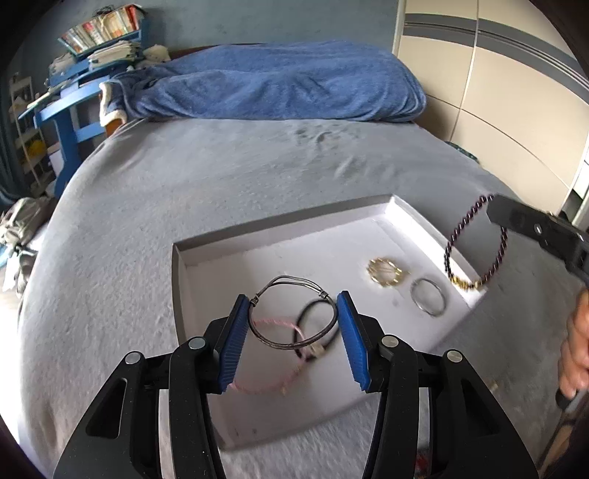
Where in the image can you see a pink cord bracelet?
(264, 390)

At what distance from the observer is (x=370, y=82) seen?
0.73 metres

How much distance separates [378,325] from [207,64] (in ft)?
3.79

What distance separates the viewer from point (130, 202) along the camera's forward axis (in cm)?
30.2

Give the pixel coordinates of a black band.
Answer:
(314,302)

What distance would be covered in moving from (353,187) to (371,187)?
36 mm

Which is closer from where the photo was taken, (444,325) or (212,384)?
(212,384)

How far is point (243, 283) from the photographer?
0.718 ft

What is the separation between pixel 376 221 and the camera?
304mm

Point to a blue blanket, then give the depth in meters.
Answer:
[280,84], 0.699 meters

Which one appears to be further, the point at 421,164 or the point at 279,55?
the point at 279,55

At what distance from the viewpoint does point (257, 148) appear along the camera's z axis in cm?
46.8

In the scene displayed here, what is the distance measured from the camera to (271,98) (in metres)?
0.71

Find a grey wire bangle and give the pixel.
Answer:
(290, 278)

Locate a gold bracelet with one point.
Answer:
[385,272]

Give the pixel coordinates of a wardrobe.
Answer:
(496,92)

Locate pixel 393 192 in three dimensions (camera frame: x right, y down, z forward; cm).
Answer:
(18.3, -9.5, 38.7)

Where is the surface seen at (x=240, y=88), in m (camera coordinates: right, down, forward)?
(-0.200, -0.578, 0.685)

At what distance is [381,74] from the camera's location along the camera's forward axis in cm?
72.3

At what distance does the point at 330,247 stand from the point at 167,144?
0.51 metres

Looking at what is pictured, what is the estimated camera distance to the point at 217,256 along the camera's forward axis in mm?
235

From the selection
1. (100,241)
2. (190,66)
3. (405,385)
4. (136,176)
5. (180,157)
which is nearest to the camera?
(405,385)

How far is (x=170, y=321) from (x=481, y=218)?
0.56 m
